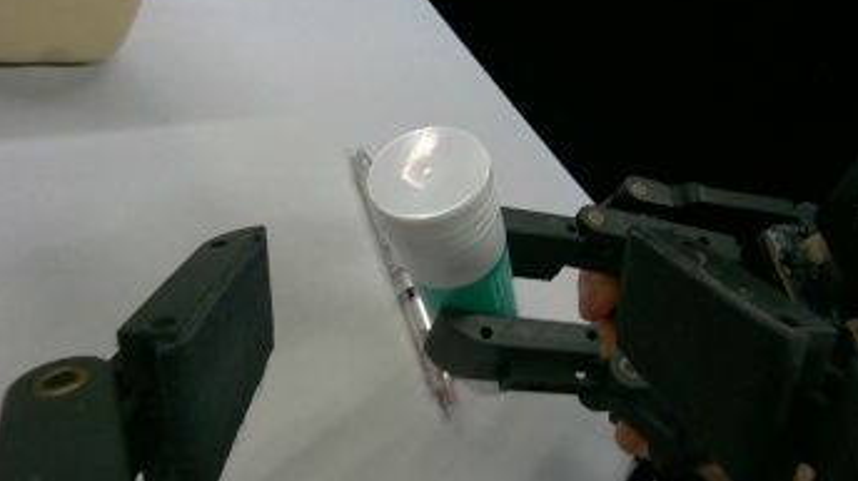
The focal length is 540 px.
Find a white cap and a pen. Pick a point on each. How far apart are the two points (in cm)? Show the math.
White cap: at (432, 188), depth ≈ 10.6 cm
Pen: at (442, 390), depth ≈ 24.1 cm
Difference in the image plane ≈ 8.2 cm
Depth difference = 24.1 - 10.6 = 13.5 cm
Distance = √(difference in the image plane² + depth difference²) = √(8.2² + 13.5²) = 15.8 cm
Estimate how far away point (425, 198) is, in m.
0.10
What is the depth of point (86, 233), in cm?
18.7
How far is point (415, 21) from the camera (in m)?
0.50
